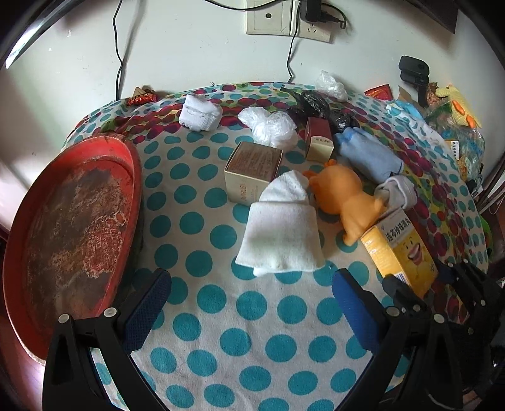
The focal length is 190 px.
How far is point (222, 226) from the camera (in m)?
0.184
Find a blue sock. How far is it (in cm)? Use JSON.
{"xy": [370, 155], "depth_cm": 18.2}
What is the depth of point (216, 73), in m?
0.328
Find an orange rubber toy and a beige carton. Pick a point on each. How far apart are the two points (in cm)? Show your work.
Orange rubber toy: at (347, 198), depth ≈ 15.4 cm
Beige carton: at (252, 171), depth ≈ 16.1 cm
Gap in the image plane ≈ 8.5 cm
Depth gap = 16.1 − 15.4 = 0.7 cm
Distance = √(gap in the image plane² + depth gap²) = √(8.5² + 0.7²) = 8.5 cm
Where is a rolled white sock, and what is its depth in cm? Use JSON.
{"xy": [198, 113], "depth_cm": 23.1}
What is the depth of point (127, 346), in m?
0.052
